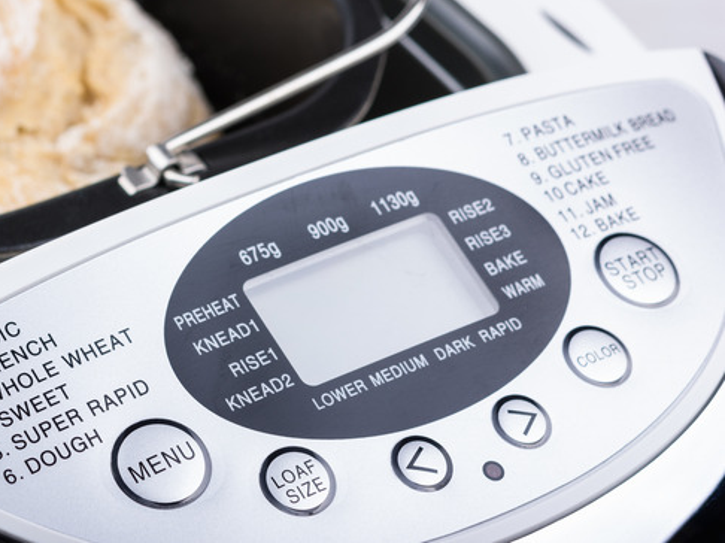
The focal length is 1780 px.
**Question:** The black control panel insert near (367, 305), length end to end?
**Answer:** about 7.9 cm

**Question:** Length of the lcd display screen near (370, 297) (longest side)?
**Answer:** about 4.2 cm

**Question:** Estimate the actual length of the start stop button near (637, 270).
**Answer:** about 1.8 cm

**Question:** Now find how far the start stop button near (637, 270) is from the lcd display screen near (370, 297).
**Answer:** about 5.4 cm

